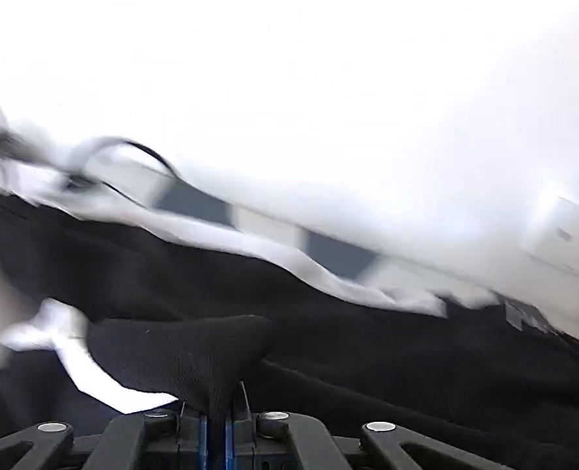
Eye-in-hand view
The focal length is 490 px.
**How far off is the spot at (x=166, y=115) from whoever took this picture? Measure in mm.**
562 mm

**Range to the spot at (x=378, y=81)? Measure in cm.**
52.3 cm

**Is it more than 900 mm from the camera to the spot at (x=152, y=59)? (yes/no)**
no

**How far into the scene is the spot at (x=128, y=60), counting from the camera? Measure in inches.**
21.0 in

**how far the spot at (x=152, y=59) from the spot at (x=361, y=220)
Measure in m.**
0.320 m

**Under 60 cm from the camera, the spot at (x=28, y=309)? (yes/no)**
yes

